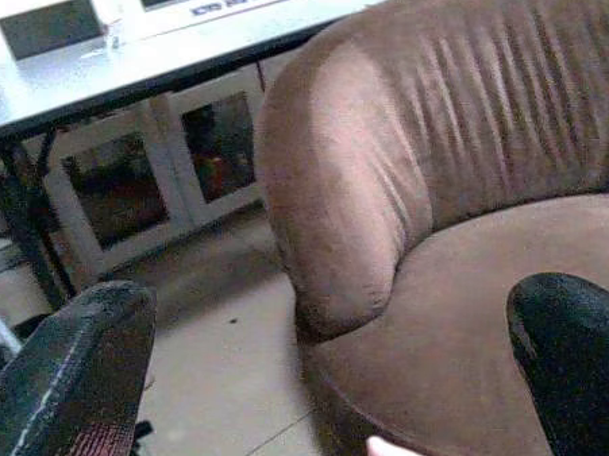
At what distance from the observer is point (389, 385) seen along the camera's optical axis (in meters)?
0.681

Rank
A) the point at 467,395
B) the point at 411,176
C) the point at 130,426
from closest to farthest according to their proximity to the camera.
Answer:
the point at 130,426
the point at 467,395
the point at 411,176

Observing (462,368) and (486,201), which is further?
(486,201)

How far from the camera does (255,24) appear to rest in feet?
3.492

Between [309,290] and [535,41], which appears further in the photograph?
[535,41]

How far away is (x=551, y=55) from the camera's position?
0.922m

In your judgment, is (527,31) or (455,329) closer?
(455,329)

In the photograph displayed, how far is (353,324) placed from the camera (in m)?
0.761

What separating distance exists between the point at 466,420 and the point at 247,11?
1.002 m

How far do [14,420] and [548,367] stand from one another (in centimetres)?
7.6

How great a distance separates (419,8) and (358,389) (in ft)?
2.045

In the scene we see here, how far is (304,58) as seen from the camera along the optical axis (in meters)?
0.862

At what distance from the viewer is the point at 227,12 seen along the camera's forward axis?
1.248 meters

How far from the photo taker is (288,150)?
0.733 meters

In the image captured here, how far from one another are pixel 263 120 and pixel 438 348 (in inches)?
15.30

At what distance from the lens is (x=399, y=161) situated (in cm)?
86.7

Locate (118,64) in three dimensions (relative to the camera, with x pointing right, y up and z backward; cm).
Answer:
(-33.4, 29.3, -99.1)

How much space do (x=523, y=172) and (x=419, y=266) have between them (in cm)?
25.9

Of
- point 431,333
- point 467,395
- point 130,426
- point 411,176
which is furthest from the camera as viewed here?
point 411,176

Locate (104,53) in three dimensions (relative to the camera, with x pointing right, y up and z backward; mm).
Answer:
(-411, 359, -1135)

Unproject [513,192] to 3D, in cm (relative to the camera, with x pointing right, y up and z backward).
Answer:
(35.8, 6.1, -95.8)

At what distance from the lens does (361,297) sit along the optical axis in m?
0.740

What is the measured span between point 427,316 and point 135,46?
80.0 centimetres
